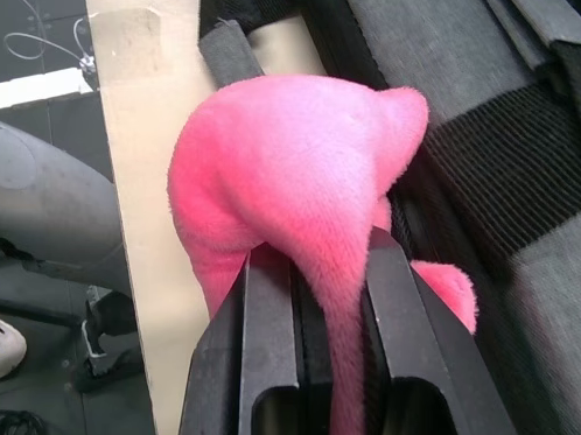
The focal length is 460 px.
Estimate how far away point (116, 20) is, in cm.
21.6
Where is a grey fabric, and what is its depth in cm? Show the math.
Pixel: (226, 51)
Opposite edges: (207, 65), (249, 45)
Size in the image = sqrt((249 - 207)**2 + (65 - 45)**2) = 47 px
Actual size ~ 1.9 cm
Distance from the camera = focal length * actual size / size in the image = 460 * 1.9 / 47 = 18.6 cm
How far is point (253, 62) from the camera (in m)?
0.178
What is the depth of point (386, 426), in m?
0.062
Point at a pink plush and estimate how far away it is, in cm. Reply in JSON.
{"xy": [288, 162], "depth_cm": 7.5}
